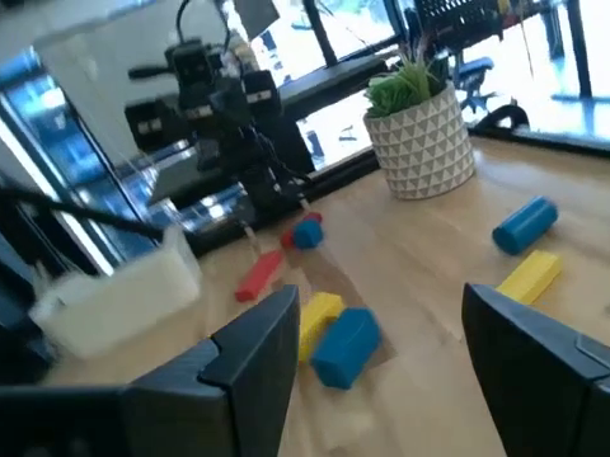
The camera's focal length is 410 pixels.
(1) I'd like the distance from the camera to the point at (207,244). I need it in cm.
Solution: 74.6 centimetres
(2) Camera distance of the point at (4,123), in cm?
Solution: 244.7 centimetres
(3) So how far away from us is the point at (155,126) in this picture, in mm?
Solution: 531 millimetres
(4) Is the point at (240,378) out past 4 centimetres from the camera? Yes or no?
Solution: Yes
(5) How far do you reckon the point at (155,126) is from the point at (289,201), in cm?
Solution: 26.4 centimetres
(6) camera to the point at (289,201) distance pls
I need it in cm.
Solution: 72.7 centimetres
